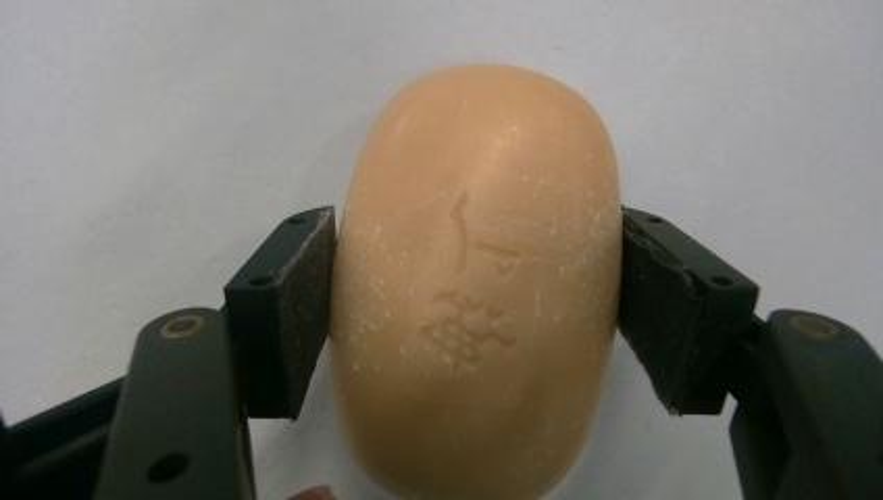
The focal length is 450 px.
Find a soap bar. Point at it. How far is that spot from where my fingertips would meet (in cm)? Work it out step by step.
Where the fingertips would meet: pixel (461, 230), depth ≈ 10.8 cm
Soap bar: pixel (475, 286), depth ≈ 8.0 cm
Ahead = object depth − fingertip depth = 8.0 − 10.8 = -2.8 cm
Right of the fingertips ≈ 0.1 cm
Down from the fingertips ≈ 1.1 cm
Straight-line distance = √(ahead² + right² + down²) = √((-2.8)² + 0.1² + 1.1²) = 3.0 cm
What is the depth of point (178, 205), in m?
0.117
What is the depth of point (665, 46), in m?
0.121
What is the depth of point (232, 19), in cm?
12.1
